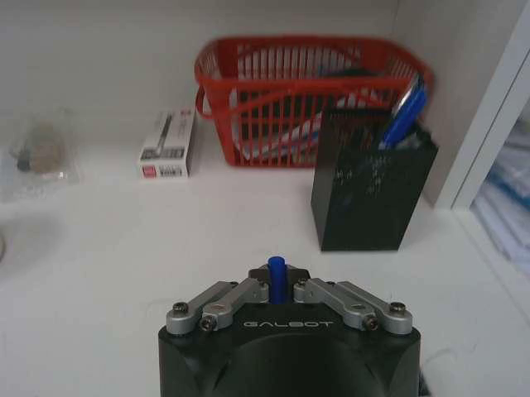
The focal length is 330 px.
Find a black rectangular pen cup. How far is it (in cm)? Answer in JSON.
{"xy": [373, 192], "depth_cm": 25.2}
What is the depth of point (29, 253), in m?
0.293
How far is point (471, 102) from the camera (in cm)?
27.9
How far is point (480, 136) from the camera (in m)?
0.287
